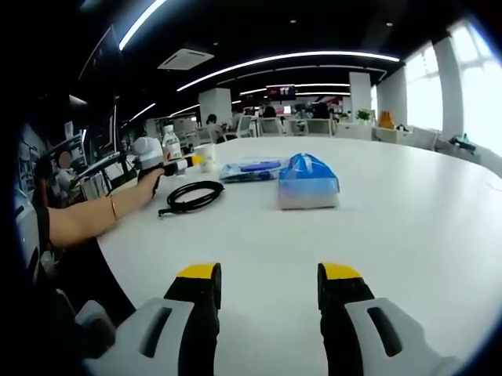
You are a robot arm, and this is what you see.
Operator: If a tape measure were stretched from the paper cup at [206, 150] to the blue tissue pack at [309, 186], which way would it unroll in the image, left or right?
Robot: right
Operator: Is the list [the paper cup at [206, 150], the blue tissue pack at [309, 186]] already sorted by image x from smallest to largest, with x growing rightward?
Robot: yes
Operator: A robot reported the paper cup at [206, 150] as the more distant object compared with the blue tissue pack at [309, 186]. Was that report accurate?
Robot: yes
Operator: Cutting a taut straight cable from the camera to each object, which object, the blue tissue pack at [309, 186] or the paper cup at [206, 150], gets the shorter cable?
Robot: the blue tissue pack
